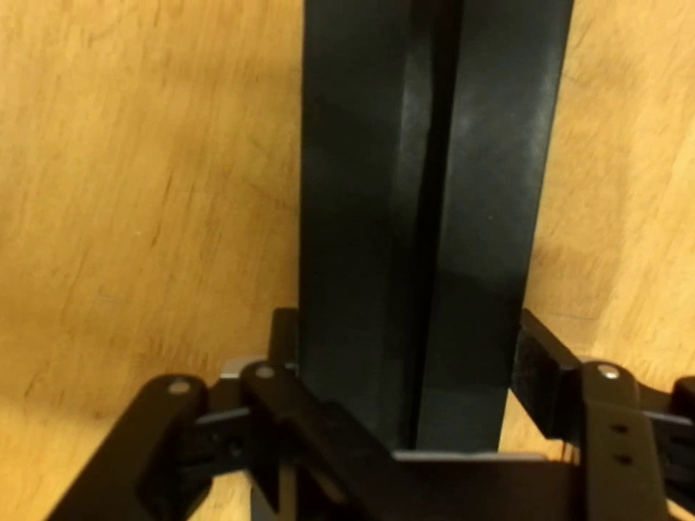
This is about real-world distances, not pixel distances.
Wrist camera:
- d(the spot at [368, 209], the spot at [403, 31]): 4.5 cm.
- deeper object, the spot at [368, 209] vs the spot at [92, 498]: The spot at [368, 209].
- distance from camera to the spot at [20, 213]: 16.5 cm.
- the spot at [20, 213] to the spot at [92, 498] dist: 12.0 cm.
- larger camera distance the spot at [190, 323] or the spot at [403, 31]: The spot at [190, 323].
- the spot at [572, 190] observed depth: 17.9 cm.
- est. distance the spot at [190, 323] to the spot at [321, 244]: 6.2 cm.
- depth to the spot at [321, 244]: 14.7 cm.
